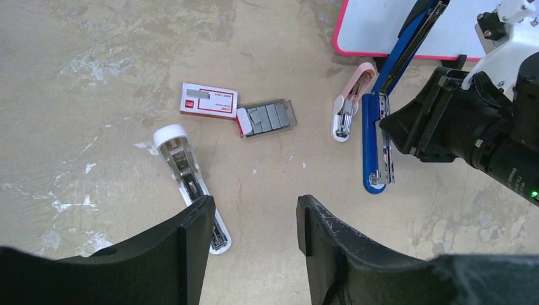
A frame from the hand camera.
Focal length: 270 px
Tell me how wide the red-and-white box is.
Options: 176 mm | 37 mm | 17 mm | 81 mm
37 mm
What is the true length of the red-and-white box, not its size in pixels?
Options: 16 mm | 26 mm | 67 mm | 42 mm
67 mm
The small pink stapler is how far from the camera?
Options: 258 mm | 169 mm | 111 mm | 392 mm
392 mm
